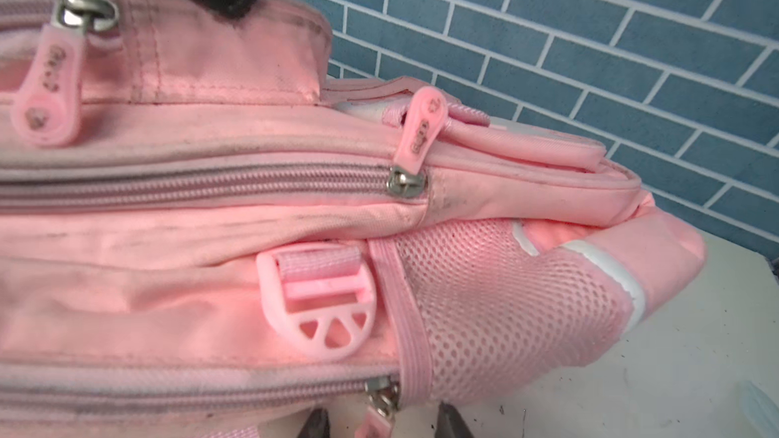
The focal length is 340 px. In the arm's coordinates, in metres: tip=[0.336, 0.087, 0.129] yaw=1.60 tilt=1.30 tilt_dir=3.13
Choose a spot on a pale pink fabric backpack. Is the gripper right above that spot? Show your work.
Pale pink fabric backpack: at (202, 239)
Spot straight below the gripper: (376, 420)
Error right in the image ≈ -0.056 m
Error up in the image ≈ 0.034 m
Image right, in the arm's axes = (cos(yaw), sin(yaw)) = (cos(1.60), sin(1.60)) = (-0.029, 1.000)
Image up, in the arm's axes = (-sin(yaw), cos(yaw)) = (-1.000, -0.029)
Move = error right × image right + error up × image up = -0.056 × (-0.029, 1.000) + 0.034 × (-1.000, -0.029) = (-0.032, -0.057) m
Target = tip + move = (0.336, 0.087) + (-0.032, -0.057) = (0.304, 0.030) m
Distance to move = √((-0.032)² + (-0.057)²) = 0.065 m
Lined up (within 0.02 m)? 0.065 ≥ 0.02, so no
